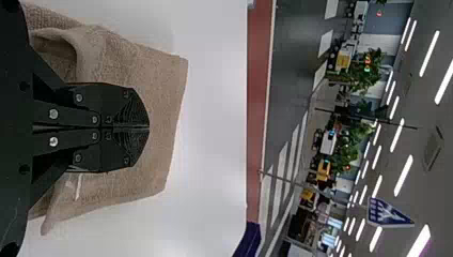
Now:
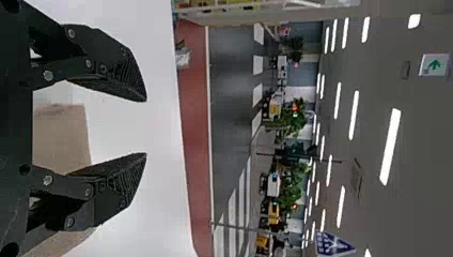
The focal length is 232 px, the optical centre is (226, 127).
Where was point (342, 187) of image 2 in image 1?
[410, 156]
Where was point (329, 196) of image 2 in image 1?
[391, 163]
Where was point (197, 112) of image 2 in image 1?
[257, 60]
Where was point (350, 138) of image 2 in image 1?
[437, 102]
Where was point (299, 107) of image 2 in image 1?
[373, 60]
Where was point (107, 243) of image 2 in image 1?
[167, 198]
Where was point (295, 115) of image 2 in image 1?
[367, 69]
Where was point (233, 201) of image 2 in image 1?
[284, 154]
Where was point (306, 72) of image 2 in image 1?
[392, 16]
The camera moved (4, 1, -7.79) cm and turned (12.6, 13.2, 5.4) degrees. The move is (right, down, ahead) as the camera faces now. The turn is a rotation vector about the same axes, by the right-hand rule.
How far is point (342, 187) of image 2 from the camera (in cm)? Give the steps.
Match in image 1: (410, 156)
Lens distortion: small
Without the rotation = (410, 156) rotated by (-12.6, -13.2, -5.4) degrees = (344, 188)
Shift in x = 344 - 342 = 2 px, too small to triangulate
Depth ≈ 649.5 cm
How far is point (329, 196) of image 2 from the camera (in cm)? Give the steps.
Match in image 1: (391, 163)
Lens distortion: small
Without the rotation = (391, 163) rotated by (-12.6, -13.2, -5.4) degrees = (331, 197)
Shift in x = 331 - 329 = 2 px, too small to triangulate
Depth ≈ 762.4 cm
